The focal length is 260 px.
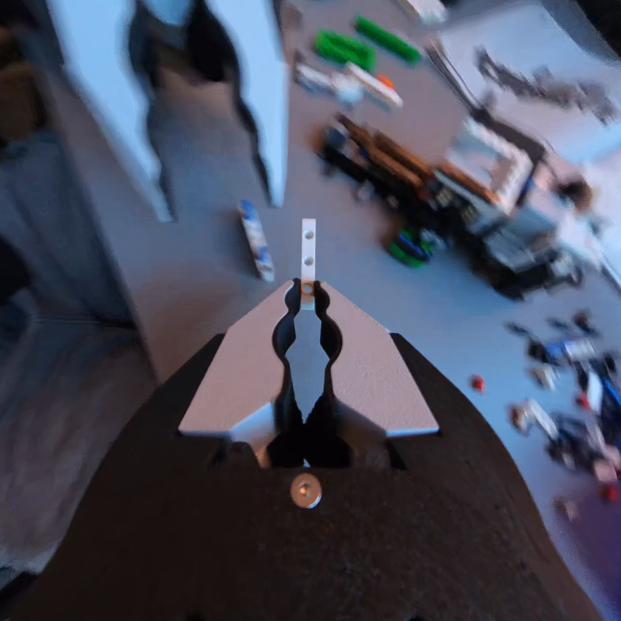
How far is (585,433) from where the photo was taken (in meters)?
0.195

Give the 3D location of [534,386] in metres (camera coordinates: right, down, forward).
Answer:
(0.174, 0.059, 0.203)

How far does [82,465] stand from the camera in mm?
248

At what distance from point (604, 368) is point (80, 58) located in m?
0.373

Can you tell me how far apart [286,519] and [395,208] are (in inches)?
9.07

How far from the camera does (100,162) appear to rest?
0.200 m

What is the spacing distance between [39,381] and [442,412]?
0.372 m

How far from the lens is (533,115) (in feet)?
0.802

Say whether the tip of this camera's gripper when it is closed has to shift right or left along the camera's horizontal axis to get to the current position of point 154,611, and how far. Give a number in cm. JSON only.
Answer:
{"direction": "left", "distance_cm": 2.1}

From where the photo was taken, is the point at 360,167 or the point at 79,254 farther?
the point at 79,254

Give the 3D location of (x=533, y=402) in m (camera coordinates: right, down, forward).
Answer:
(0.167, 0.069, 0.195)

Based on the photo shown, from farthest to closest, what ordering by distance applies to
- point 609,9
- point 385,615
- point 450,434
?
point 609,9 → point 450,434 → point 385,615

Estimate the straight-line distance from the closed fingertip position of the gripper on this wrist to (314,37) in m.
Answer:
0.272

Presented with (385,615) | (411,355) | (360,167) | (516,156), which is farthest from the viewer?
(360,167)

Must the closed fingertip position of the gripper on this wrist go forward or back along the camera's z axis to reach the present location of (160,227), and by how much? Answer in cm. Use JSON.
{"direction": "forward", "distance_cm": 4.3}

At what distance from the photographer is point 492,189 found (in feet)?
0.531

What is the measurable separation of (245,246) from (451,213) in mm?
149

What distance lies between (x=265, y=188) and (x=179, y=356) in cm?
12.3

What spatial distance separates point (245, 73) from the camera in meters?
0.120

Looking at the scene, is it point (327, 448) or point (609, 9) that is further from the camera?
point (609, 9)

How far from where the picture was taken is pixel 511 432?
192 mm

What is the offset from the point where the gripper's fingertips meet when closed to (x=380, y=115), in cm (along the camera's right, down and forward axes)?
(6.7, -16.8, 9.2)

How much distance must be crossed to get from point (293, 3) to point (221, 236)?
0.862 feet

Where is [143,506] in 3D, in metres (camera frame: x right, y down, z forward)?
(-0.030, 0.036, 0.047)

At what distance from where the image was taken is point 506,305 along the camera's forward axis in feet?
0.708

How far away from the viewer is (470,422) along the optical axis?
0.065 meters

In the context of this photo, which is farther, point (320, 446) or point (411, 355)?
point (320, 446)
